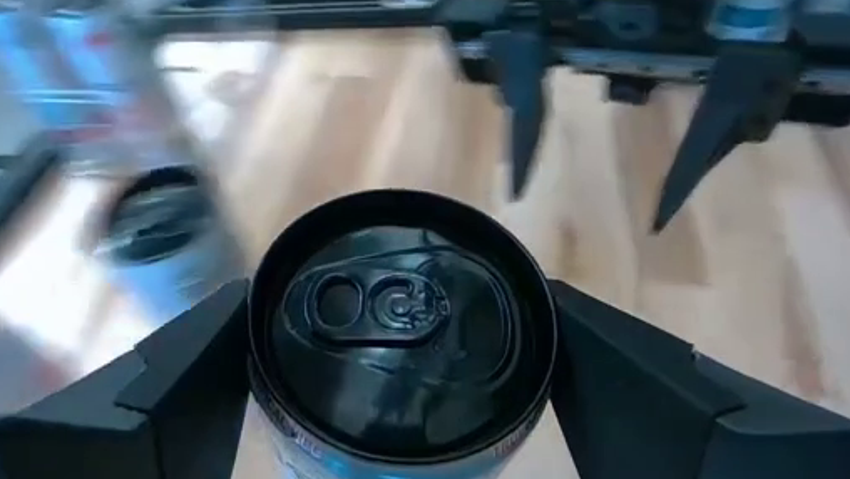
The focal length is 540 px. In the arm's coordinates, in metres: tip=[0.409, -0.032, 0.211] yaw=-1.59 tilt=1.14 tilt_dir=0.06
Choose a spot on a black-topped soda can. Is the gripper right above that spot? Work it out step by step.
Black-topped soda can: at (405, 310)
Spot straight below the gripper: (405, 308)
Offset right in the picture ≈ 0.001 m
Offset up in the picture ≈ -0.009 m
Picture right, in the arm's axes = (cos(yaw), sin(yaw)) = (cos(-1.59), sin(-1.59)) = (-0.019, -1.000)
Picture up, in the arm's axes = (-sin(yaw), cos(yaw)) = (1.000, -0.019)
Move = offset right × picture right + offset up × picture up = 0.001 × (-0.019, -1.000) + (-0.009) × (1.000, -0.019) = (-0.009, -0.001) m
New position = tip + move = (0.409, -0.032) + (-0.009, -0.001) = (0.400, -0.033) m
Distance to move = √((-0.009)² + (-0.001)²) = 0.009 m
Lined up (within 0.02 m)? 0.009 < 0.02, so yes
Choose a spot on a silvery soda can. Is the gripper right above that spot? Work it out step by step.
Silvery soda can: at (104, 51)
Spot straight below the gripper: (405, 308)
Offset right in the picture ≈ -0.207 m
Offset up in the picture ≈ 0.295 m
Picture right, in the arm's axes = (cos(yaw), sin(yaw)) = (cos(-1.59), sin(-1.59)) = (-0.019, -1.000)
Picture up, in the arm's axes = (-sin(yaw), cos(yaw)) = (1.000, -0.019)
Move = offset right × picture right + offset up × picture up = -0.207 × (-0.019, -1.000) + 0.295 × (1.000, -0.019) = (0.299, 0.201) m
New position = tip + move = (0.409, -0.032) + (0.299, 0.201) = (0.708, 0.169) m
Distance to move = √(0.299² + 0.201²) = 0.360 m
Lined up (within 0.02 m)? 0.360 ≥ 0.02, so no
